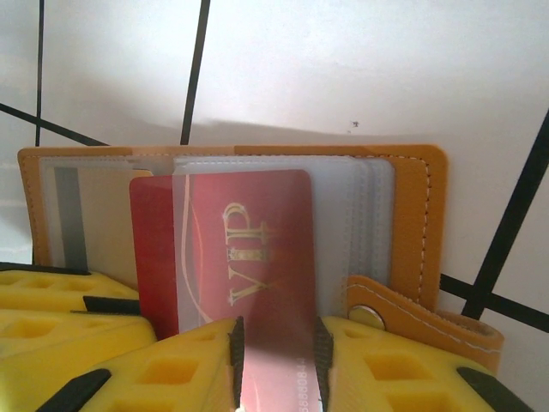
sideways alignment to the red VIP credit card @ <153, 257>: Left: 40 mm
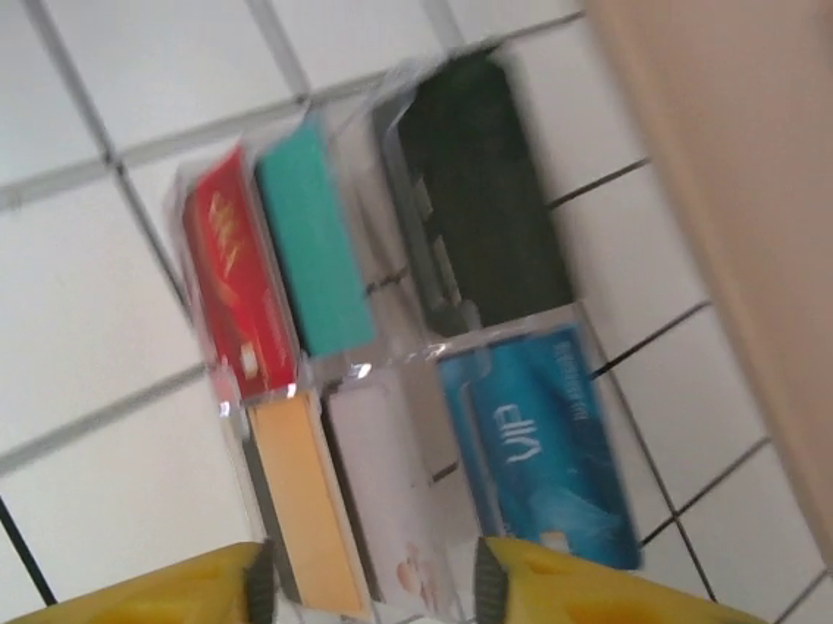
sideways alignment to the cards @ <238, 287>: Left: 52 mm
